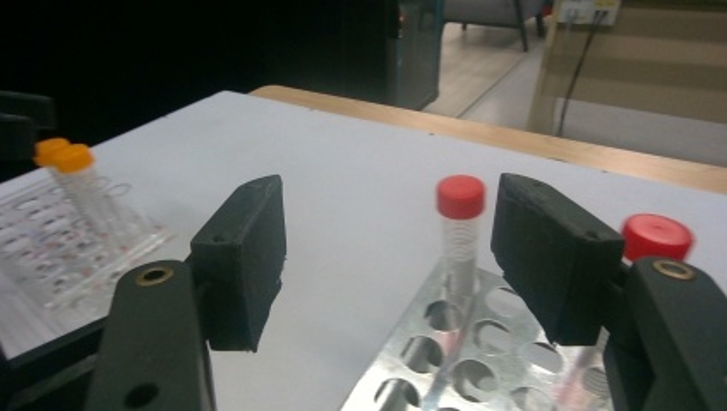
To close the gap between the orange cap at (71,158) and the red cap at (460,189) by moving only the red cap at (460,189), which way should the arm slide it in the image, left or right? Format: JSON Answer: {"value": "left"}
If a robot asked for the rightmost of the red cap at (460,189) and the orange cap at (71,158) picked the red cap at (460,189), did it make a mistake? Format: JSON Answer: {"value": "no"}
Moving at the same steady speed straight from the camera, which could the gripper reach first, the red cap at (460,189) or the orange cap at (71,158)? Format: JSON Answer: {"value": "the red cap"}
